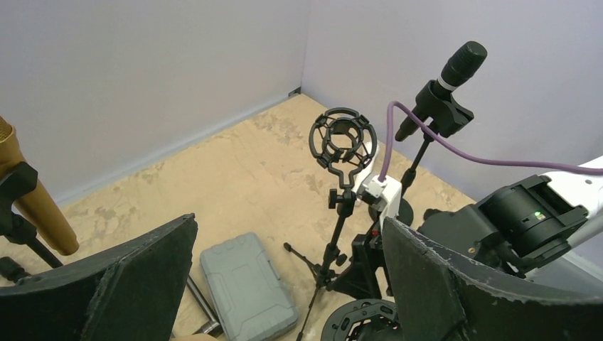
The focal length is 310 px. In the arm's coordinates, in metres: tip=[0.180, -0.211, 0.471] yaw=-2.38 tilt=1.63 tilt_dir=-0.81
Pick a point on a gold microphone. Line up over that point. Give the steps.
Gold microphone: at (36, 206)
Where the gripper would land: below the picture
Error right in the picture ≈ -0.298 m
Error up in the picture ≈ 0.141 m
Picture right, in the arm's axes = (cos(yaw), sin(yaw)) = (cos(-2.38), sin(-2.38)) = (-0.724, -0.690)
Picture up, in the arm's axes = (-sin(yaw), cos(yaw)) = (0.690, -0.724)
Move = error right * picture right + error up * picture up = -0.298 * (-0.724, -0.690) + 0.141 * (0.690, -0.724) = (0.313, 0.104) m
Goal = tip + move = (0.180, -0.211) + (0.313, 0.104) = (0.493, -0.107) m
Length of the move = sqrt(0.313^2 + 0.104^2) = 0.330 m
Lined up already (within 0.02 m)? 0.330 >= 0.02, so no
